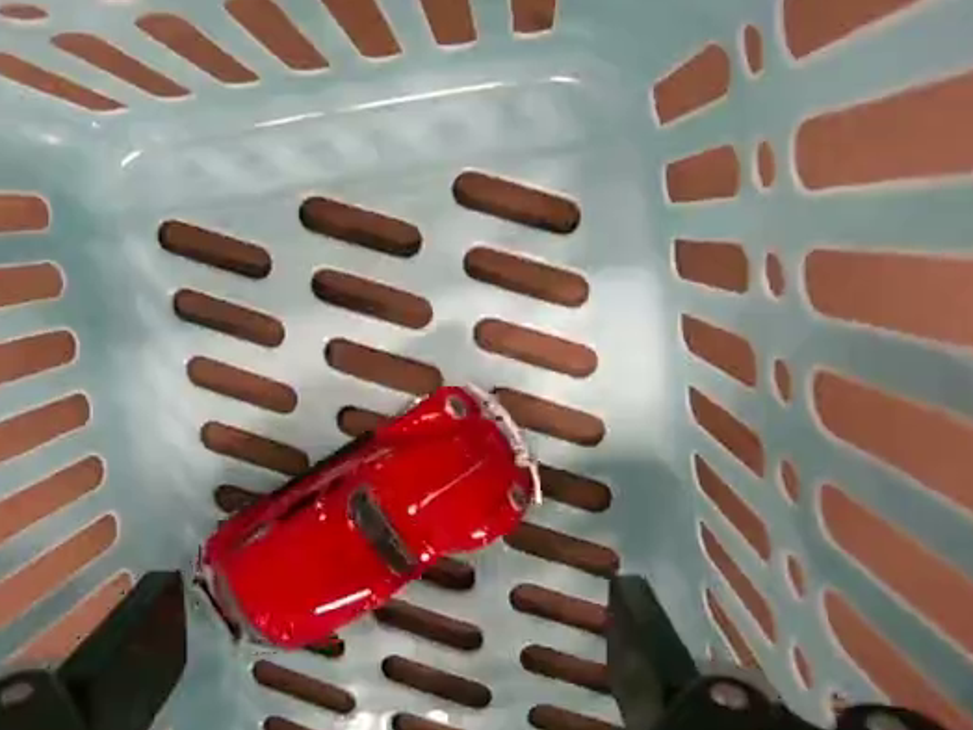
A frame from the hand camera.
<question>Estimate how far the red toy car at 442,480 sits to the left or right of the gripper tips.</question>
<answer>0.008 m to the right</answer>
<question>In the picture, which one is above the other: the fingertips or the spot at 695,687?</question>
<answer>the fingertips</answer>
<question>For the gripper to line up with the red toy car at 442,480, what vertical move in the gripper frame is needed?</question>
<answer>0.009 m up</answer>
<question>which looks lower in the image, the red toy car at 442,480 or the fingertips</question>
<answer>the fingertips</answer>
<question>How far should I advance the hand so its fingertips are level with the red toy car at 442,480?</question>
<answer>0.048 m</answer>
